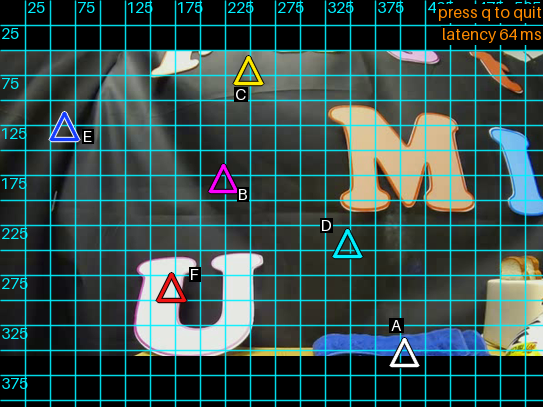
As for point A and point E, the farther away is point E.
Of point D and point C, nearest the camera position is point D.
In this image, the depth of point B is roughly 80 cm.
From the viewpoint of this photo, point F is 64 cm away.
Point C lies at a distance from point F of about 78 cm.
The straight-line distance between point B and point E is 52 cm.
